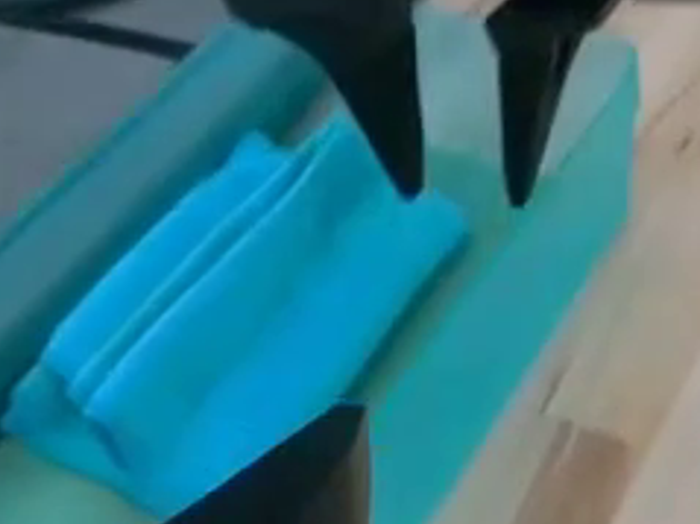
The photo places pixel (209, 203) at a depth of 38.2 cm.
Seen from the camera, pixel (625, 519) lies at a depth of 27.7 cm.
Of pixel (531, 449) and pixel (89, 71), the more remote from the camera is pixel (89, 71).
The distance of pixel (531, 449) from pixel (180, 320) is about 12.1 cm.
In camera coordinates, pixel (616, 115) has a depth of 32.5 cm.
